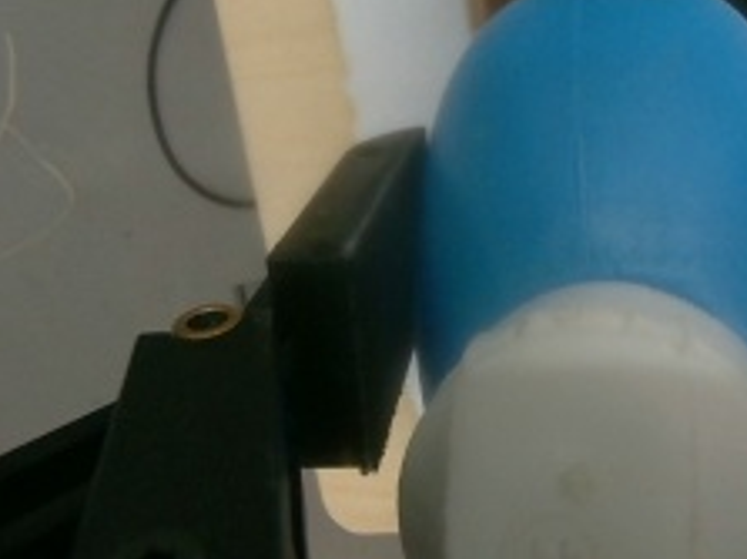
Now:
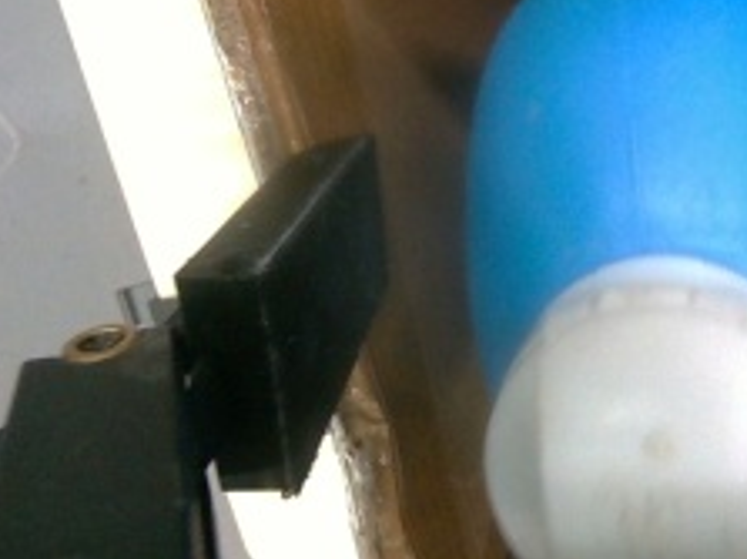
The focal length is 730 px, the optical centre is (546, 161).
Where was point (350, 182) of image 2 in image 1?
on the gripper
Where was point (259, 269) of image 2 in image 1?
on the gripper
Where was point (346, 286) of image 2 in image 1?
on the gripper
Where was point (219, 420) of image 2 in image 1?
on the gripper
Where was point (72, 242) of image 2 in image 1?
[111, 293]
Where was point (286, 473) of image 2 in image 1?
on the gripper
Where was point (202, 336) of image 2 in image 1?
on the gripper
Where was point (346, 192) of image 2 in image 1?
on the gripper
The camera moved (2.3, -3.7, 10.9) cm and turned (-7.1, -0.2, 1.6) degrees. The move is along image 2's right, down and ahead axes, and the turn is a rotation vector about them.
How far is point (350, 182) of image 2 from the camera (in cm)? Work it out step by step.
In image 1: it moves with the camera, so can't triangulate
Estimated depth ~ 8.6 cm
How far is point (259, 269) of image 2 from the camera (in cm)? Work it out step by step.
In image 1: it moves with the camera, so can't triangulate
Estimated depth ~ 6.7 cm
